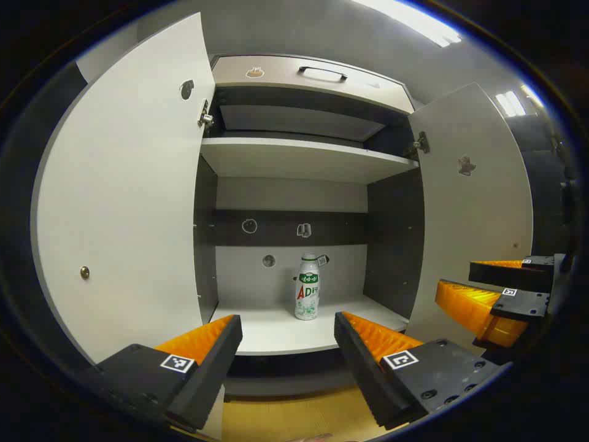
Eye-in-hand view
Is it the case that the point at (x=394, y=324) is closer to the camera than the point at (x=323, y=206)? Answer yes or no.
Yes.

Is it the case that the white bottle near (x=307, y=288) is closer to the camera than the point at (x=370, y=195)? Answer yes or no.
Yes.

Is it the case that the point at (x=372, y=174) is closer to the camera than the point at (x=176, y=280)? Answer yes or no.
No.

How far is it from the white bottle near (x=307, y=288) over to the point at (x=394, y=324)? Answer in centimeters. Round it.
26 centimeters.

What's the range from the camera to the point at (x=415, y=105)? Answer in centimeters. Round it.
36 centimeters.

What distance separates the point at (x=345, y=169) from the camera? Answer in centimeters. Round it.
48 centimeters.

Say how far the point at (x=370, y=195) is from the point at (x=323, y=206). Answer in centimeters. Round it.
17 centimeters.

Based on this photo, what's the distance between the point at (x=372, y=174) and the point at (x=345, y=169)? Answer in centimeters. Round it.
10 centimeters.

